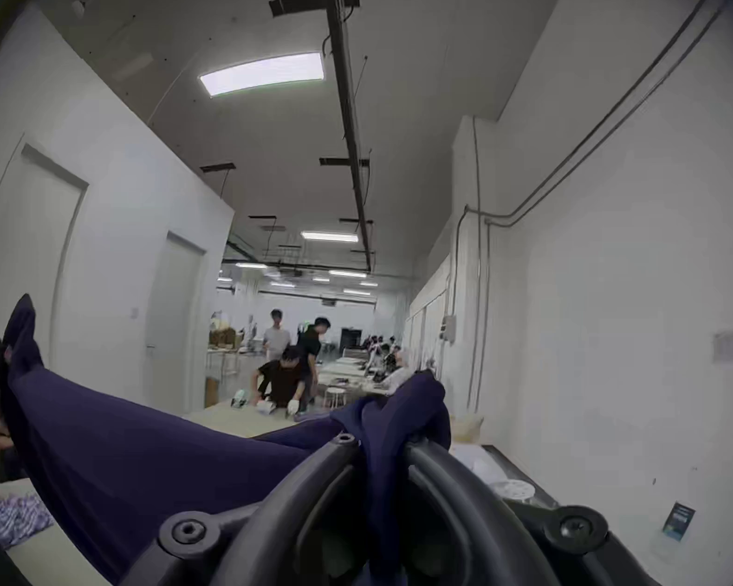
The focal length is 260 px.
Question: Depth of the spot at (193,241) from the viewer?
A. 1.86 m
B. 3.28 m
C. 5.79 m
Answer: B

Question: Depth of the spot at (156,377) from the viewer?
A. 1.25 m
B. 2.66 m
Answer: B

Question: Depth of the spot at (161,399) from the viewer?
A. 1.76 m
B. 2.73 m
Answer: B

